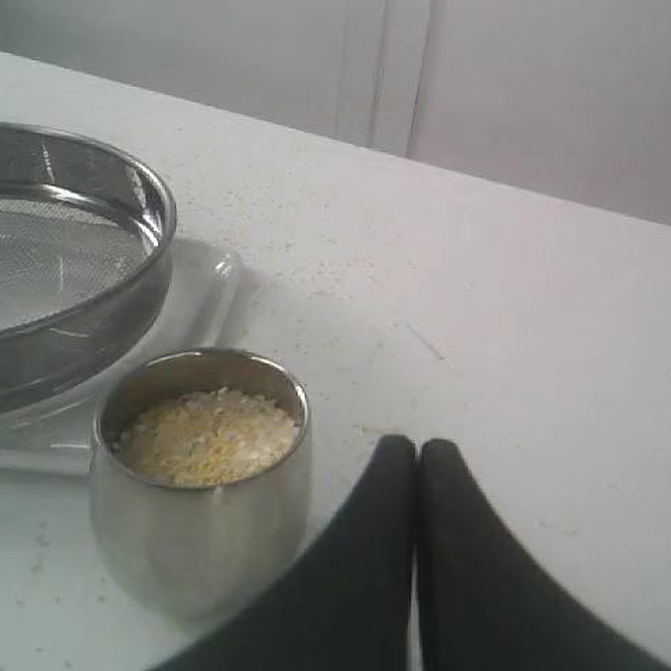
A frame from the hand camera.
Of the tray at (x=42, y=436) and the small steel cup, which is closer to the fingertips on the gripper?
Answer: the small steel cup
Relative to the camera, is the small steel cup closer or farther than the sieve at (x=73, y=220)?
Answer: closer
With the small steel cup as the goal, is the required motion of the sieve to the left or to the right in the image?
Answer: right
